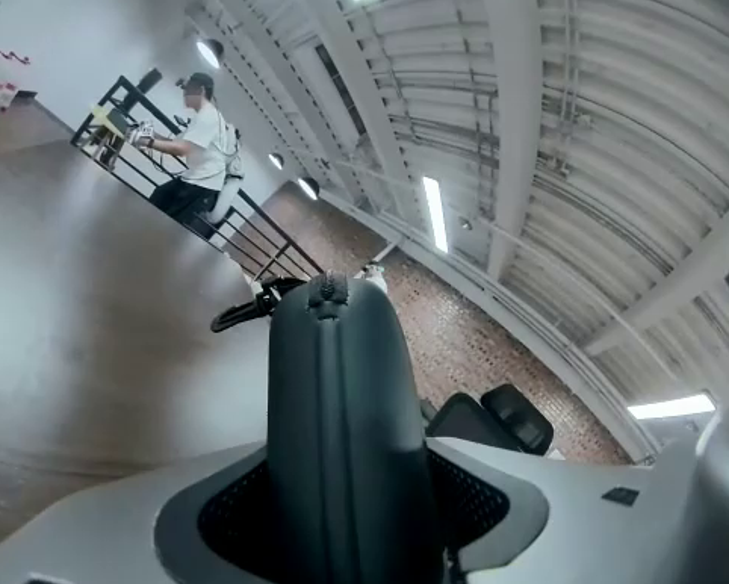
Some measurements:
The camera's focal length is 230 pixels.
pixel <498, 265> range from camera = 2.64 metres
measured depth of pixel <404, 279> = 4.04 metres
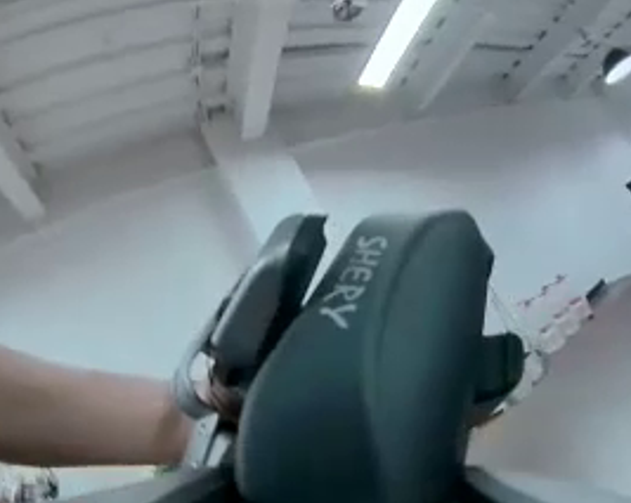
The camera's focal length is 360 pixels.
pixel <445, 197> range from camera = 3.18 metres
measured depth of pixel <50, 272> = 2.22 metres
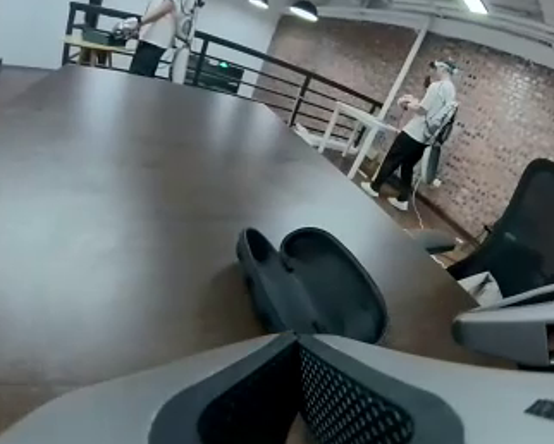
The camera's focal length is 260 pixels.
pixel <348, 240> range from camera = 0.41 metres
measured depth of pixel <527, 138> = 2.10 metres
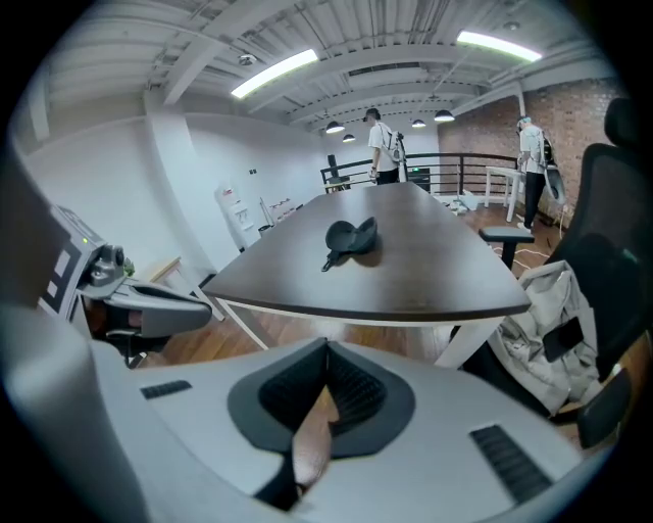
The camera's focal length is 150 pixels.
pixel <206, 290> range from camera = 0.40 metres
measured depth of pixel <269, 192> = 3.25 metres
